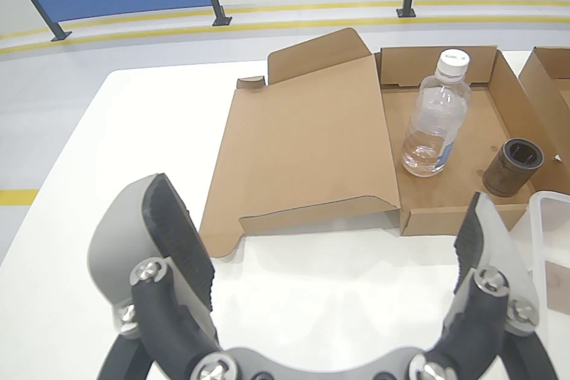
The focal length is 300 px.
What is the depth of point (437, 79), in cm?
32.1
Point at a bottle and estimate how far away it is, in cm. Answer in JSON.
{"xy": [442, 103], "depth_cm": 32.6}
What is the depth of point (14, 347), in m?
0.33
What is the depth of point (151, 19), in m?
2.39
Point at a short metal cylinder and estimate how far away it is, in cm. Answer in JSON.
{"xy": [519, 157], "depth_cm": 38.6}
